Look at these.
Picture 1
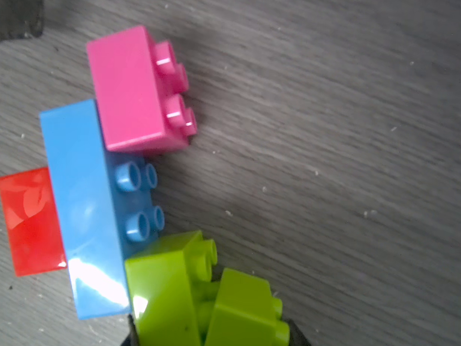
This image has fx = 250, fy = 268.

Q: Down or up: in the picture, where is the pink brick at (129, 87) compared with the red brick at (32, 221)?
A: Up
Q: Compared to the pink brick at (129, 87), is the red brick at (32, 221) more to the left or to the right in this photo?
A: Left
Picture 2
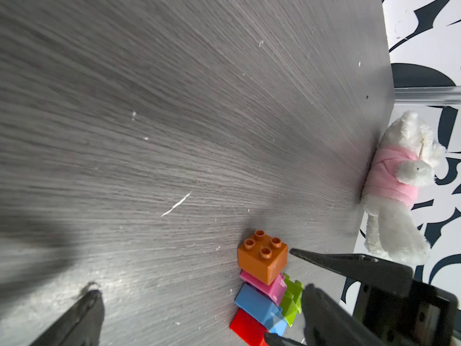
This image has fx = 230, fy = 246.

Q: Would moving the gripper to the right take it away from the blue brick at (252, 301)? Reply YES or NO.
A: NO
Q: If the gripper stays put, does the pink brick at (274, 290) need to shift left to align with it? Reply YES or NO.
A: YES
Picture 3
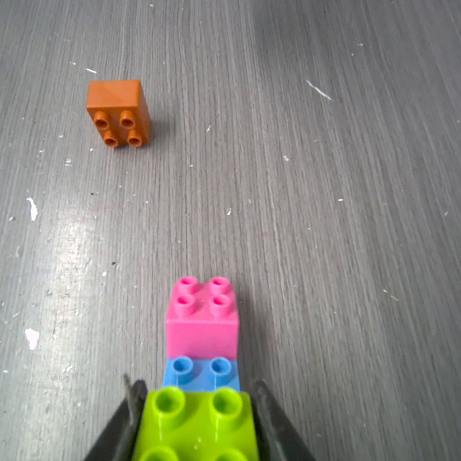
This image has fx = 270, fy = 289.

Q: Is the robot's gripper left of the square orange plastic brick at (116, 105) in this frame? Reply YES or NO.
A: NO
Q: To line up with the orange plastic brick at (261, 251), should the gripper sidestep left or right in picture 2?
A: Right
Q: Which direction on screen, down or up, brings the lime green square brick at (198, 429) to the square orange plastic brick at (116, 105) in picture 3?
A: Up
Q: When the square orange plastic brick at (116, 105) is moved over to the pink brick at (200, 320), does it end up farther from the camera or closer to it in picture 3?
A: Closer
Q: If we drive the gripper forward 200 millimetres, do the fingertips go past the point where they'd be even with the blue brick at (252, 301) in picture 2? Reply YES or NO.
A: YES
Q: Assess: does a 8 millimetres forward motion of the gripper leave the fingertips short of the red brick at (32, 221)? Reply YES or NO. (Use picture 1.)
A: YES
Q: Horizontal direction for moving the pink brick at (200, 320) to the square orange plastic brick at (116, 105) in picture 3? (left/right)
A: Left
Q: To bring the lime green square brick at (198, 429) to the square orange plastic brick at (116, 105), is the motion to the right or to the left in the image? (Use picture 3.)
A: Left
